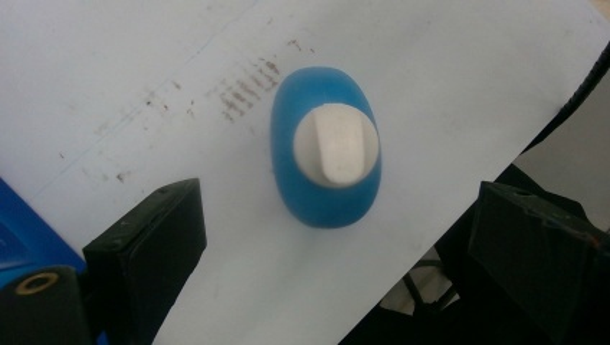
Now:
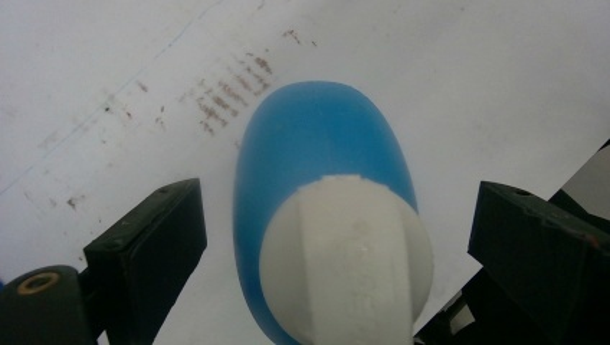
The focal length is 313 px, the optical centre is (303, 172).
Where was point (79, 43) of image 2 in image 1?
[126, 51]
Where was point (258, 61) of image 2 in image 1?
[268, 64]
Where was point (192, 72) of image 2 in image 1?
[215, 73]
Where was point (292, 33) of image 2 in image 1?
[295, 42]
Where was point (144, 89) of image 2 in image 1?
[178, 87]
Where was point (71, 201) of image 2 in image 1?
[119, 176]
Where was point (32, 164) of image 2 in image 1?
[88, 147]
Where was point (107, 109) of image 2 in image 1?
[148, 103]
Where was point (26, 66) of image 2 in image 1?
[85, 70]
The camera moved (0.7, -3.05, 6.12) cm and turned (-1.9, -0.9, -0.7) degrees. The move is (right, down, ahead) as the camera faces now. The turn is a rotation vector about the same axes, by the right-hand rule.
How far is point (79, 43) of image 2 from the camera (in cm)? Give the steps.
In image 1: (126, 51)
Lens distortion: small
Corrected for the turn = (126, 51) rotated by (1.9, 0.9, 0.7) degrees = (132, 38)
Parallax in x = 132 − 79 = 53 px
Pixels from centre = 132 − 303 = -171 px
Depth = (focal length × move right − pixels from centre × move ahead) ÷ parallax = (313 × 0.7 − (-171) × 6.12) ÷ 53 = (219.1 − (-1046.52)) ÷ 53 = 1265.62 ÷ 53 = 23.9 cm
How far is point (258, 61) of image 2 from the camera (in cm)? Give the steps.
In image 1: (268, 64)
Lens distortion: small
Corrected for the turn = (268, 64) rotated by (1.9, 0.9, 0.7) degrees = (274, 52)
Parallax in x = 274 − 258 = 16 px
Pixels from centre = 274 − 303 = -29 px
Depth = (focal length × move right − pixels from centre × move ahead) ÷ parallax = (313 × 0.7 − (-29) × 6.12) ÷ 16 = (219.1 − (-177.48)) ÷ 16 = 396.58 ÷ 16 = 24.8 cm
